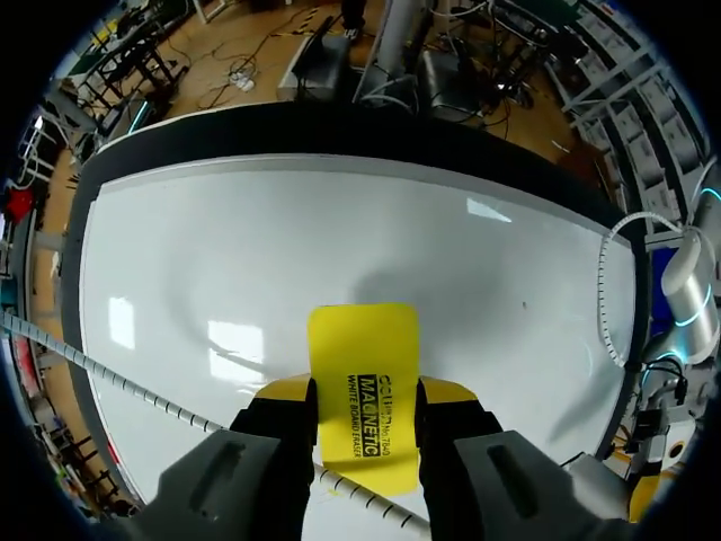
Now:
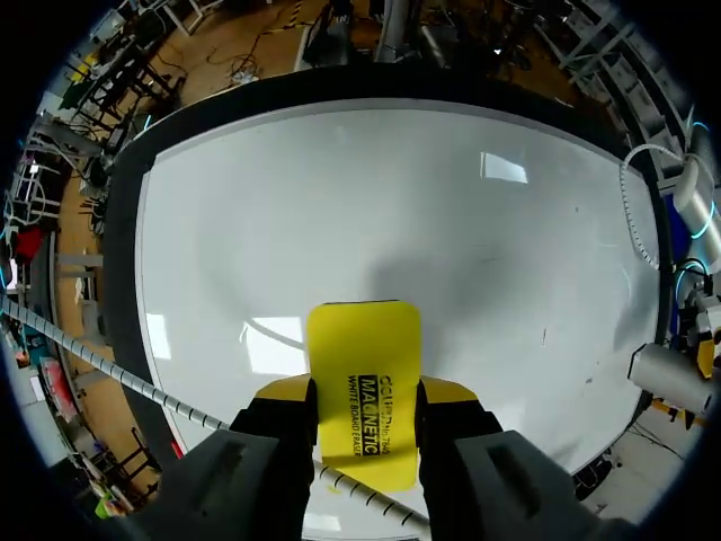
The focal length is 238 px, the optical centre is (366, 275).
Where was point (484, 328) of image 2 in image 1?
hidden
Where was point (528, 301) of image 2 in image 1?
hidden
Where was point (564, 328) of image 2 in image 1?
hidden
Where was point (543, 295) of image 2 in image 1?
hidden
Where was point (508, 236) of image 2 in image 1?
hidden
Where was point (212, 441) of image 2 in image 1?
on the gripper
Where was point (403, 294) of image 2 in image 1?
hidden
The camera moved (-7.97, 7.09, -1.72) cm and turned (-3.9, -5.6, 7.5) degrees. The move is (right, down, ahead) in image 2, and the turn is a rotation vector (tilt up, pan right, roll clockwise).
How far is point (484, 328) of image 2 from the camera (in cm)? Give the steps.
In image 1: hidden, so can't triangulate
Depth ≈ 18.7 cm
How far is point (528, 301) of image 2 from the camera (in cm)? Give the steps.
In image 1: hidden, so can't triangulate
Depth ≈ 18.7 cm
